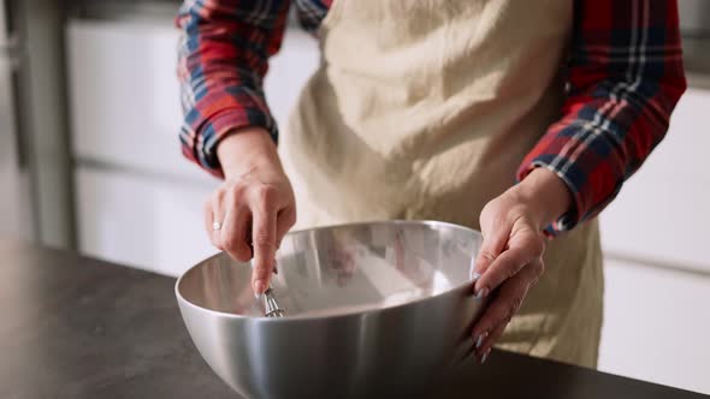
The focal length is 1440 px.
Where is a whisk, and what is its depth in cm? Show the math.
Pixel: (268, 292)
Endpoints: (250, 230), (276, 317)
Apparent size = √((276 - 250)² + (317 - 230)²) = 91 px
Actual size ≈ 9.4 cm
Depth = focal length × actual size / apparent size = 1440 × 9.4 / 91 = 148.7 cm
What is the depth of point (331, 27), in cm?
179.5
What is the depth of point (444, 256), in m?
1.554
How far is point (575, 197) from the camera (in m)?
1.552
